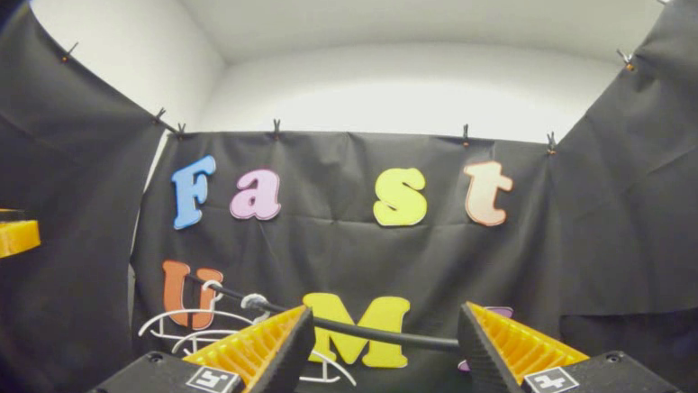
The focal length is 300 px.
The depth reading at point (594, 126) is 71 centimeters.
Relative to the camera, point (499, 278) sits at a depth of 85 centimeters.
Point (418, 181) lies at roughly 105 centimeters from the camera.
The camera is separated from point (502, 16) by 159 centimeters.
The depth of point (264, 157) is 116 centimeters.
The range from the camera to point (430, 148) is 112 centimeters.
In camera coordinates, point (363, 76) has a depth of 185 centimeters.
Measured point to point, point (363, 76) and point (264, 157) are 112 centimeters apart.
